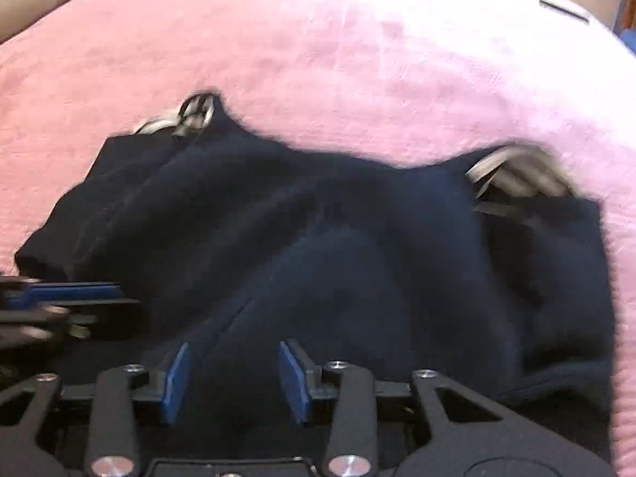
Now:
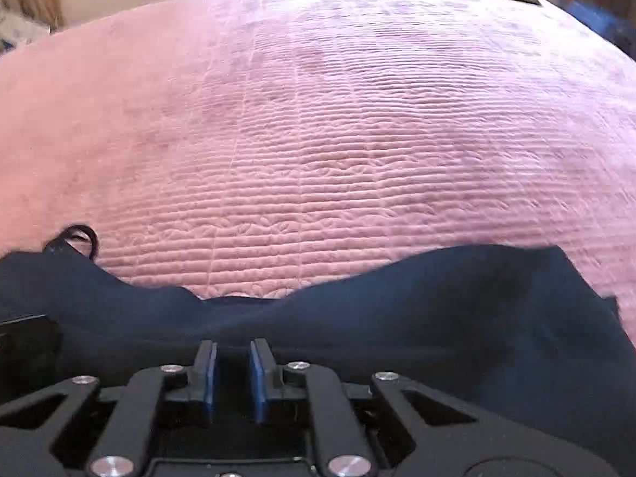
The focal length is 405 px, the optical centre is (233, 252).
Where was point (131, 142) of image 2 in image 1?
[248, 64]
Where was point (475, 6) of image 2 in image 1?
[533, 14]
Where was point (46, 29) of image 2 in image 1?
out of view
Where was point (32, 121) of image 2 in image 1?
[147, 41]
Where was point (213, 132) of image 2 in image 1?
[317, 66]
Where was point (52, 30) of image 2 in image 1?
out of view
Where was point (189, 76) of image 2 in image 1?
[292, 26]
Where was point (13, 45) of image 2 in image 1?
out of view
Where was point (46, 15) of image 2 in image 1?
out of view
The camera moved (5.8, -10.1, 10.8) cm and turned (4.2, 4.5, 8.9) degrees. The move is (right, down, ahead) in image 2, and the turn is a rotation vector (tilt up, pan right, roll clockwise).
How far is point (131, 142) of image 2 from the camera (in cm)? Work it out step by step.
In image 1: (248, 64)
Lens distortion: too large to triangulate
Depth ≈ 45.0 cm
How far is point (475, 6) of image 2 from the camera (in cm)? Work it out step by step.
In image 1: (533, 14)
Lens distortion: too large to triangulate
Depth ≈ 60.9 cm
